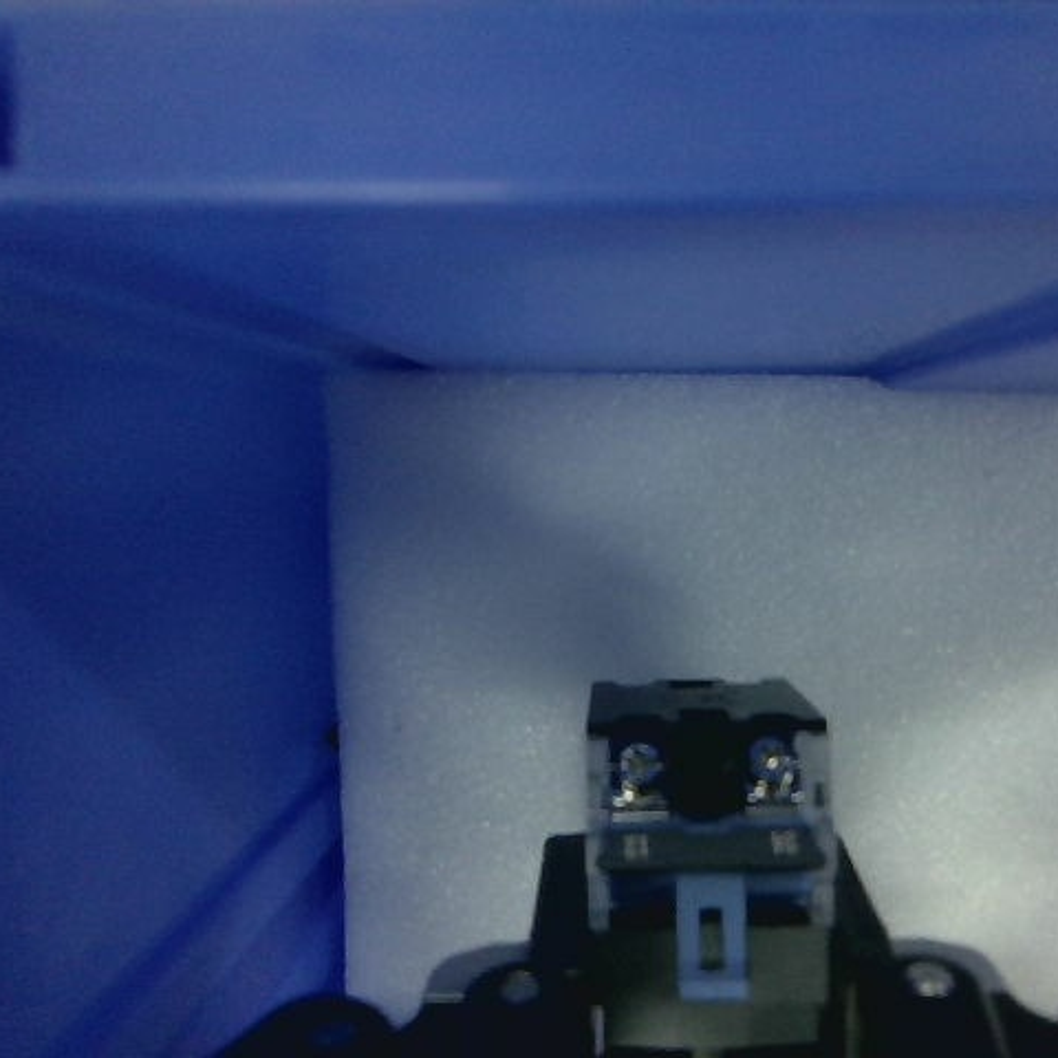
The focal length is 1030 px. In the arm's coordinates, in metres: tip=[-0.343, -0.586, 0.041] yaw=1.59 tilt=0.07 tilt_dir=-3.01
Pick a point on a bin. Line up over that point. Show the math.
Bin: pixel (188, 214)
Going straight down, the gripper lands at: (692, 898)
Gap right in the image ≈ -0.036 m
Gap up in the image ≈ 0.083 m
Image right, in the arm's axes = (cos(yaw), sin(yaw)) = (cos(1.59), sin(1.59)) = (-0.019, 1.000)
Image up, in the arm's axes = (-sin(yaw), cos(yaw)) = (-1.000, -0.019)
Move = gap right * image right + gap up * image up = -0.036 * (-0.019, 1.000) + 0.083 * (-1.000, -0.019) = (-0.082, -0.038) m
Goal = tip + move = (-0.343, -0.586) + (-0.082, -0.038) = (-0.425, -0.624) m
Length of the move = sqrt((-0.082)^2 + (-0.038)^2) = 0.090 m
Already lined up (within 0.02 m)? 0.090 >= 0.02, so no
